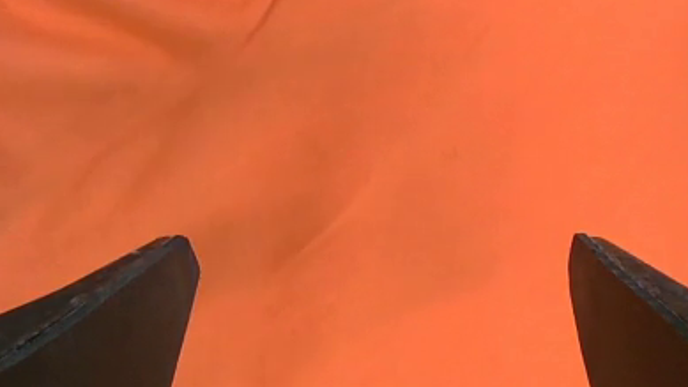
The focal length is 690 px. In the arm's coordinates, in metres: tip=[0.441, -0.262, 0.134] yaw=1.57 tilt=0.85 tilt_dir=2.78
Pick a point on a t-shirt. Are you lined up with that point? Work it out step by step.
T-shirt: pixel (641, 22)
Where the gripper would land if lowered vertically: (276, 187)
Gap right in the picture ≈ 0.163 m
Gap up in the picture ≈ 0.065 m
Picture right, in the arm's axes = (cos(yaw), sin(yaw)) = (cos(1.57), sin(1.57)) = (0.001, 1.000)
Picture up, in the arm's axes = (-sin(yaw), cos(yaw)) = (-1.000, 0.001)
Move = gap right × picture right + gap up × picture up = 0.163 × (0.001, 1.000) + 0.065 × (-1.000, 0.001) = (-0.065, 0.163) m
New position = tip + move = (0.441, -0.262) + (-0.065, 0.163) = (0.376, -0.099) m
Distance to move = √((-0.065)² + 0.163²) = 0.175 m
Lined up (within 0.02 m)? 0.175 ≥ 0.02, so no
